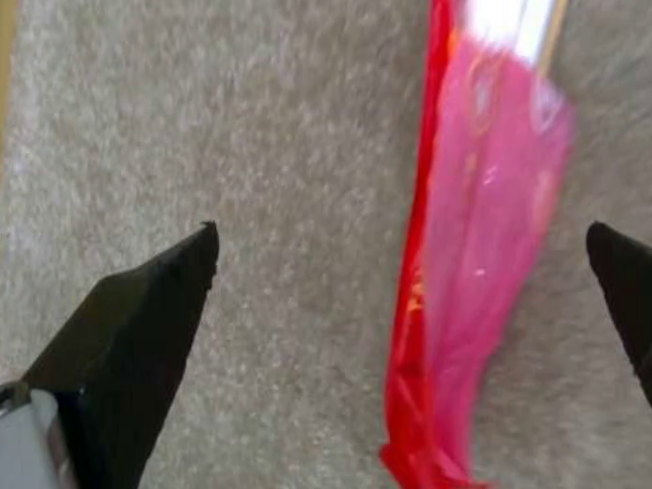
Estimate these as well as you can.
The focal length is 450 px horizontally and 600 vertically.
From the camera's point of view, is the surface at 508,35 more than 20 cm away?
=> no
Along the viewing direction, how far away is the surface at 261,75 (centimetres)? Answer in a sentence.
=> The surface at 261,75 has a depth from the camera of 22.9 cm.
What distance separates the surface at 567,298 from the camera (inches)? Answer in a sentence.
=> The estimated depth of the surface at 567,298 from the camera is 6.3 in.
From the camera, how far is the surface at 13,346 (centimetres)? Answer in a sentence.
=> The distance between the lens and the surface at 13,346 is 36.1 cm.
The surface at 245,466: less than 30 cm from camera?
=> yes
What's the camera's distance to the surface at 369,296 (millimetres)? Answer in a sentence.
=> Measured from the camera, the surface at 369,296 is 205 mm away.
